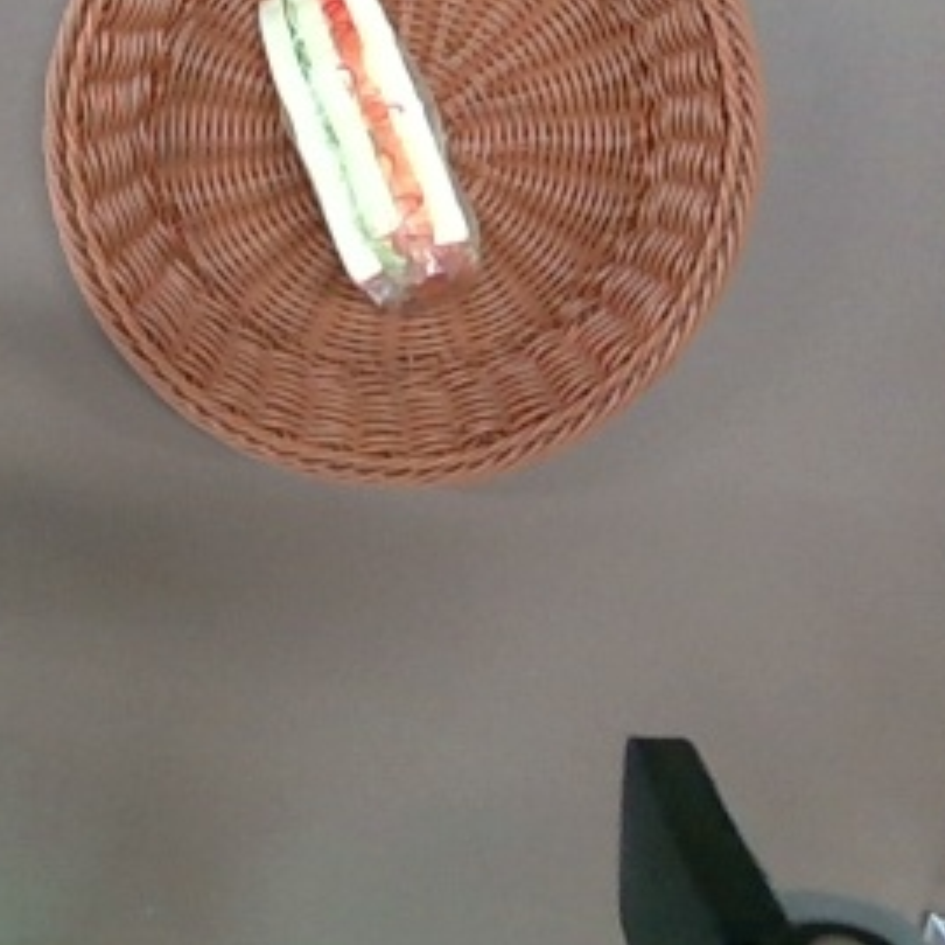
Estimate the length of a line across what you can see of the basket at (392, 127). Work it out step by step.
Actual span: about 29.1 cm
Edge pixels: (47, 127), (761, 127)
Span in the image = 761 - 47 = 714 px
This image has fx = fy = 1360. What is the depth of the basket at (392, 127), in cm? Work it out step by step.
Depth = focal length * actual span / span in the image = 1360 * 29.1 / 714 = 55.4 cm
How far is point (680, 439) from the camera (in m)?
0.64
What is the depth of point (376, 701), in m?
0.67
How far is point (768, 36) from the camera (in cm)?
60.2
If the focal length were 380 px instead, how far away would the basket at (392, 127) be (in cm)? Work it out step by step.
Depth = focal length * actual span / span in the image = 380 * 29.1 / 714 = 15.5 cm
